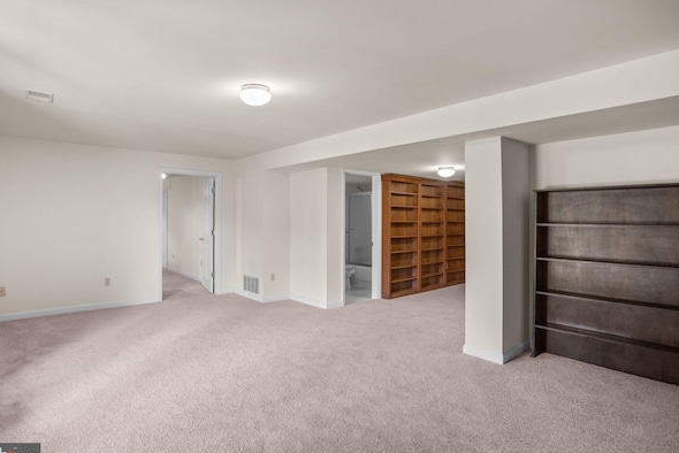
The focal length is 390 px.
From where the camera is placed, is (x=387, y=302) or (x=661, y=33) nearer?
(x=661, y=33)

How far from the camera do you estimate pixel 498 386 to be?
2.98m

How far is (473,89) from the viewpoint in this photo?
304 centimetres

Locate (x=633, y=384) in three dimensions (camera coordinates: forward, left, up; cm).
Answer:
(306, -224, -120)

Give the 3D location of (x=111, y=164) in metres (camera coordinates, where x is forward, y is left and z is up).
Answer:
(5.39, 3.19, 0.86)

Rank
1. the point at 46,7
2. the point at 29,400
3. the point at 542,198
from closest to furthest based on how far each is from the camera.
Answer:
the point at 46,7 → the point at 29,400 → the point at 542,198

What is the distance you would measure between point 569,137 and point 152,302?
5.61m

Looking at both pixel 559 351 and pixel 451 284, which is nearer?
pixel 559 351

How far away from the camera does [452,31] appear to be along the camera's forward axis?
2.14m

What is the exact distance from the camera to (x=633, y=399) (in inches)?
111

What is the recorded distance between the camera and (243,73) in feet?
8.88

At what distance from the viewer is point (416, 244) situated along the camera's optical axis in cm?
672

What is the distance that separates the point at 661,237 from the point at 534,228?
0.91 m

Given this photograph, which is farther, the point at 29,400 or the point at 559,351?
the point at 559,351

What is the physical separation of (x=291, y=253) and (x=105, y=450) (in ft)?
13.6

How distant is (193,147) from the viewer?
5369 mm

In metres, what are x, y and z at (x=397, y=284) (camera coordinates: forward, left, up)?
(6.58, -0.96, -0.97)

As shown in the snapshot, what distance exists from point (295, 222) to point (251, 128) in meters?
2.14

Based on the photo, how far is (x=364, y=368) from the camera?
330 cm

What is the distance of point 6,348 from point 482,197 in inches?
185

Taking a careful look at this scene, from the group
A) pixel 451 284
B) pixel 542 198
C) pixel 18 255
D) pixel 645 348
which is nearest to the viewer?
pixel 645 348

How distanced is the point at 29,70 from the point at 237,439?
2.77 m

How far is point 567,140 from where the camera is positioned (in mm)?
3713
